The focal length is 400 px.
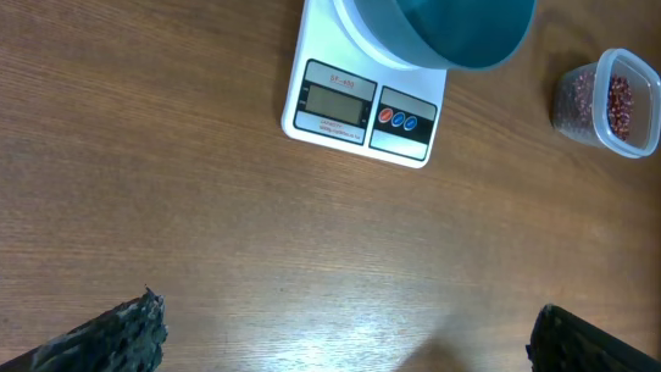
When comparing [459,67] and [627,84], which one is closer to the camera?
[459,67]

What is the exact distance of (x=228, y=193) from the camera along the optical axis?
30.5cm

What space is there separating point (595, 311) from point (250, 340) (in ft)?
1.836

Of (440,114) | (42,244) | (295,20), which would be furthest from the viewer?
(440,114)

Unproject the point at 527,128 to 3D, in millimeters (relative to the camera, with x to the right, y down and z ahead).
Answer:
(248, -72, 482)

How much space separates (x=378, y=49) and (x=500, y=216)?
0.876 feet

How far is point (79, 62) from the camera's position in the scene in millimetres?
255

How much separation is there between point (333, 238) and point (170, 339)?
5.81 inches

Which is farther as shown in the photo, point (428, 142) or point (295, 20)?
point (428, 142)

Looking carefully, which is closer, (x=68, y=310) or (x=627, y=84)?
(x=68, y=310)

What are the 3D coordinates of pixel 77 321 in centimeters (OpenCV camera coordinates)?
(-16.1, 8.7, 26.2)

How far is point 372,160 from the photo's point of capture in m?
0.368

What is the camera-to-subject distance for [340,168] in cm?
35.2

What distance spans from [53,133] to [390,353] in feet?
1.099

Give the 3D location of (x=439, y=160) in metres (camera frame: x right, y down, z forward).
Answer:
(0.115, -0.027, 0.411)

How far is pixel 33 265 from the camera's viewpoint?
0.819 feet

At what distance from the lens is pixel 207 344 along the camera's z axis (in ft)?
0.995

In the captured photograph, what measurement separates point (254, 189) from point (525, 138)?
35.1cm

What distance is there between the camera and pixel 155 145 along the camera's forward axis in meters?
0.278

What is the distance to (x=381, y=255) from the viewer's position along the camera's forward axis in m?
0.379

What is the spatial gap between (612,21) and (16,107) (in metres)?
0.735

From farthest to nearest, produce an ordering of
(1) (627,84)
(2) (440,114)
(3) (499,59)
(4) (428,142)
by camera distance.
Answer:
(1) (627,84), (2) (440,114), (4) (428,142), (3) (499,59)

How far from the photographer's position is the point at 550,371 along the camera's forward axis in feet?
0.295
